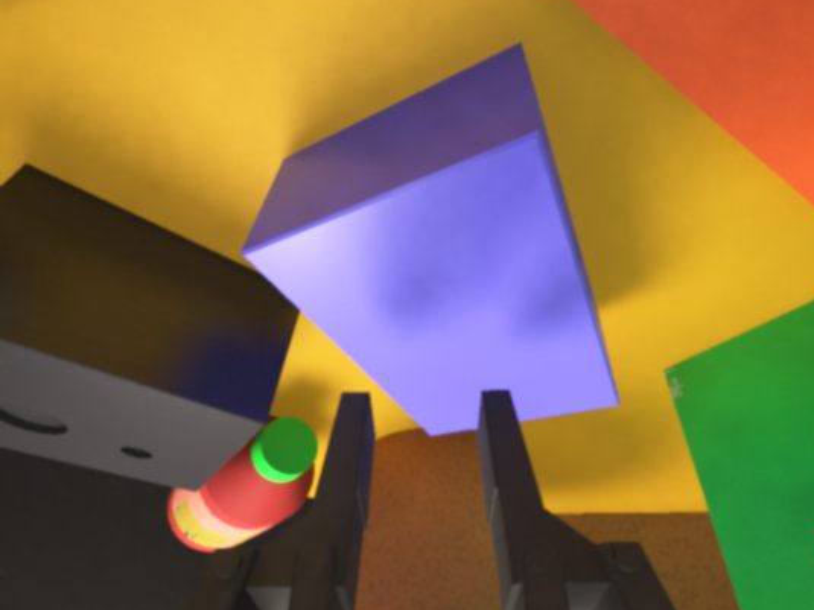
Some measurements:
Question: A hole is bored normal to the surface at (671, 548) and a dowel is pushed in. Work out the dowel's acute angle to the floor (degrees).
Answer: 0

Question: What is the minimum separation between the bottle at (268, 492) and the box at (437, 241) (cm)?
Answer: 7.9

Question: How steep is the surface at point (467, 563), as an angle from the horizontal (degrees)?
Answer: 81

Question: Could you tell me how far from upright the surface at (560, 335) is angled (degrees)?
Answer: 90

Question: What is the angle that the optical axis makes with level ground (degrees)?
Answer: 42

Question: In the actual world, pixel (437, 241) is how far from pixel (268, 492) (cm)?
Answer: 18.3

